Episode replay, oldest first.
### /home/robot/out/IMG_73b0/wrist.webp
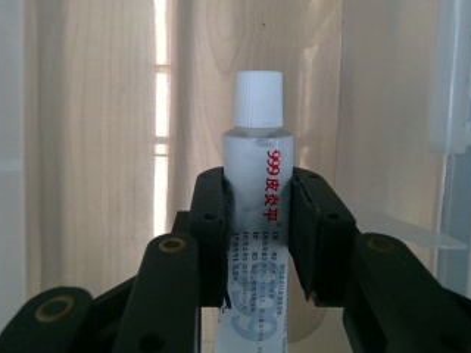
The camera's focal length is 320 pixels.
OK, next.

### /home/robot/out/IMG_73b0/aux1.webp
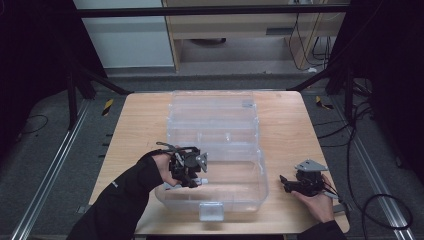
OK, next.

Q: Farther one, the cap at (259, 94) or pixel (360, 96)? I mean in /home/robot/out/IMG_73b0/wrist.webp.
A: Checking the cap at (259, 94) against pixel (360, 96), the farther from the camera turns out to be pixel (360, 96).
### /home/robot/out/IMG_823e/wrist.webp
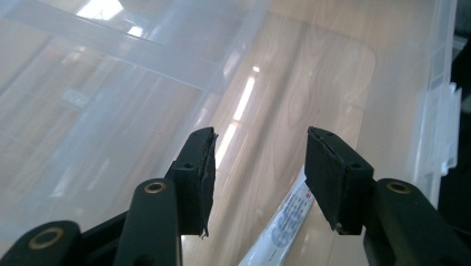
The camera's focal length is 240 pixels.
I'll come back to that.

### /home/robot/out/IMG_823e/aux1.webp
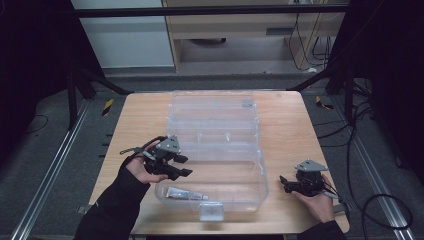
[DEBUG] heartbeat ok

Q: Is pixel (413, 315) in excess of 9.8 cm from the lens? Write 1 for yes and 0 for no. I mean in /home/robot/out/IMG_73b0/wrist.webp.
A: 0
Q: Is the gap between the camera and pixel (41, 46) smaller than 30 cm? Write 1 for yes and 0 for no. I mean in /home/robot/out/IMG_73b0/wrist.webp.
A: 1
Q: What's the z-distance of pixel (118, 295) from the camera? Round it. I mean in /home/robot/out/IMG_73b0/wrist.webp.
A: The camera is separated from pixel (118, 295) by 7 cm.
